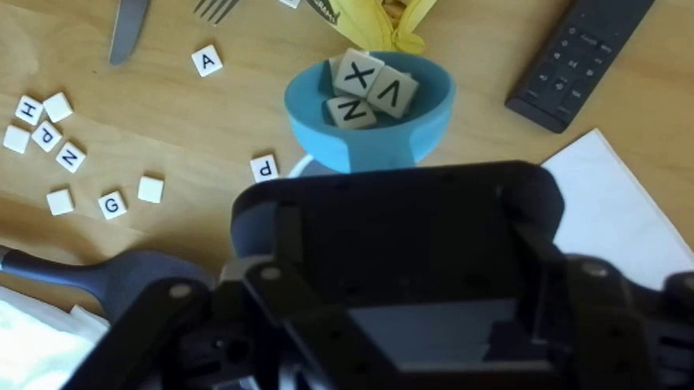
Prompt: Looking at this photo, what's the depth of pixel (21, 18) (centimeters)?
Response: It's about 43.6 centimeters away.

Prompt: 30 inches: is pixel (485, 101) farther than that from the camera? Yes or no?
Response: no

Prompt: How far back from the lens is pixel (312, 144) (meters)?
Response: About 0.217 meters.

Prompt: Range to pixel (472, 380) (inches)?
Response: 3.8 inches.

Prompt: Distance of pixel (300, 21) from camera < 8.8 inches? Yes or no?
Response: no

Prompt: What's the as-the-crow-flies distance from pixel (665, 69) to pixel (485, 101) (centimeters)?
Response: It's about 12.3 centimeters.

